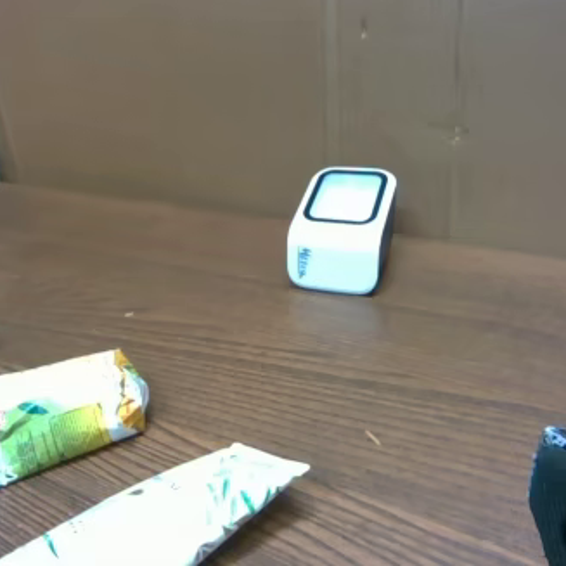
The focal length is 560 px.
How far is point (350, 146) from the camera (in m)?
0.657
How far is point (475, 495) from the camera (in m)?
0.313
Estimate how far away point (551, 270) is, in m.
0.548
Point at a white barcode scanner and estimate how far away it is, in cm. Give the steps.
Pixel: (340, 234)
Edge pixels: (291, 224), (391, 234)
Span in pixels = √((391 − 291)² + (234 − 224)²) = 100 px
True span ≈ 9.5 cm
Depth = focal length × true span ÷ span in pixels = 560 × 9.5 ÷ 100 = 53.2 cm
